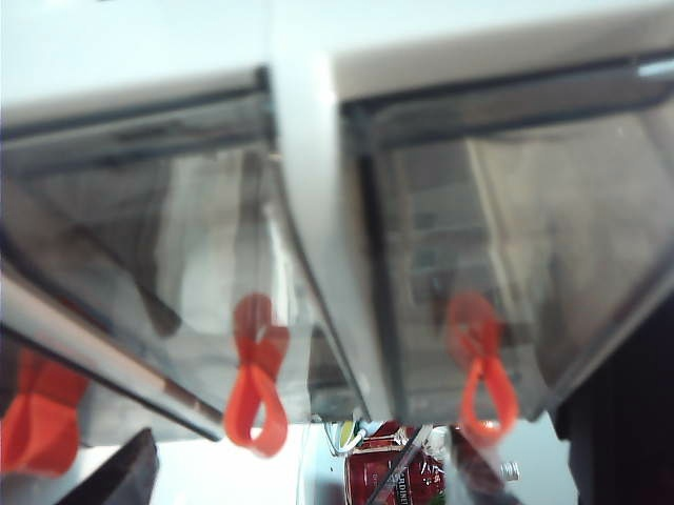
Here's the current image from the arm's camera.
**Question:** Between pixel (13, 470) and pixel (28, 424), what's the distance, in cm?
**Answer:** About 1.0 centimetres apart.

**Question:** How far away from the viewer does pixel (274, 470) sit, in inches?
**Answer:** Maybe 16.2 inches.

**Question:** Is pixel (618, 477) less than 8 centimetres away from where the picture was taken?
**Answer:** no

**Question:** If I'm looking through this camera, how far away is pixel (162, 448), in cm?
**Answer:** Close to 22.7 centimetres.

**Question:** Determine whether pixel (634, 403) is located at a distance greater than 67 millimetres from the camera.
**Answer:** yes

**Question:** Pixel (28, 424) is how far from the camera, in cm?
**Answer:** Approximately 10.4 centimetres.

